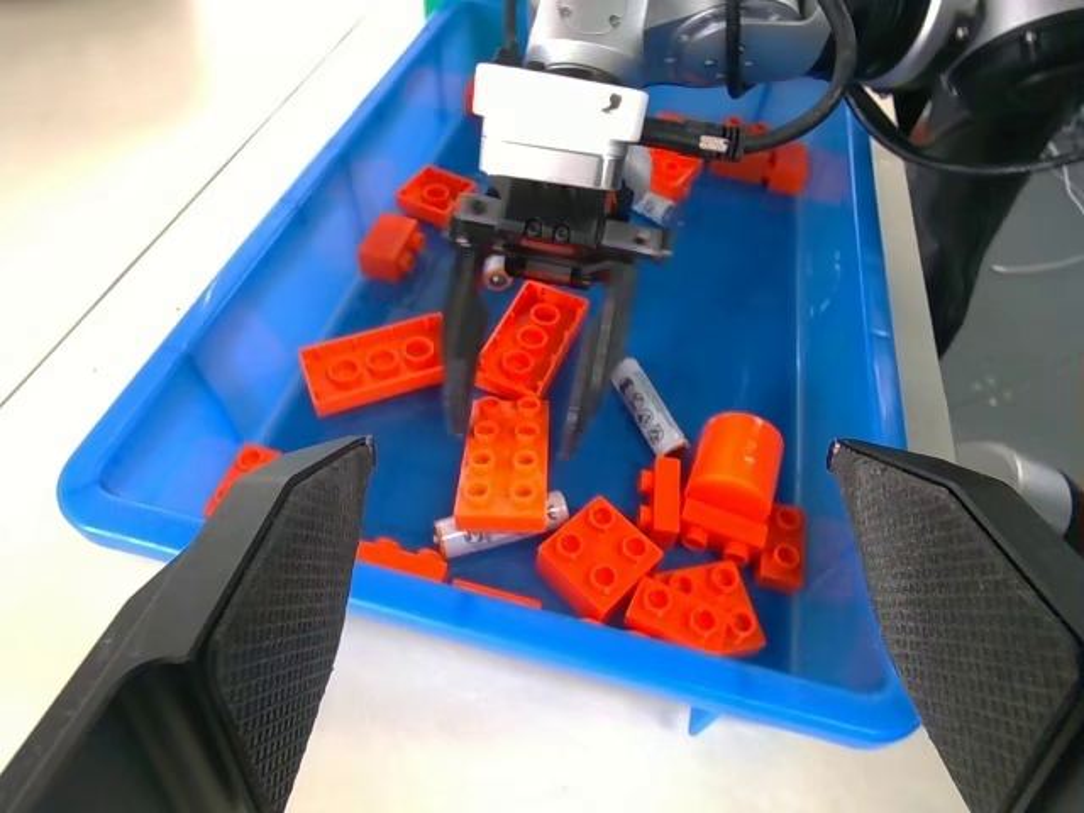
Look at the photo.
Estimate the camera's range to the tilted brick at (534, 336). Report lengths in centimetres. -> 27.6
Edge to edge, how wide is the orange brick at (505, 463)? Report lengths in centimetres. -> 2.9
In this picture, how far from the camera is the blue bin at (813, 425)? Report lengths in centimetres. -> 25.2
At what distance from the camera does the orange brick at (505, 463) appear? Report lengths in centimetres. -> 22.9
